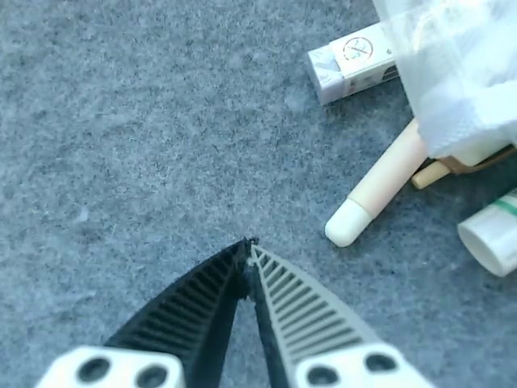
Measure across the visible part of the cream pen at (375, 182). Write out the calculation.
True span ~ 1.2 cm
Edges: (366, 174), (393, 197)
Span in the image = sqrt((393 - 366)**2 + (197 - 174)**2) = 35 px
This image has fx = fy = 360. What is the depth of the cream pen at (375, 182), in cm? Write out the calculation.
Distance = focal length * true span / span in the image = 360 * 1.2 / 35 = 12.3 cm
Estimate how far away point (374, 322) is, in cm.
13.0
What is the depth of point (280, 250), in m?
0.14
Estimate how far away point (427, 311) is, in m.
0.13
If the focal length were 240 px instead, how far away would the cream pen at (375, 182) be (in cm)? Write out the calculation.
Distance = focal length * true span / span in the image = 240 * 1.2 / 35 = 8.2 cm
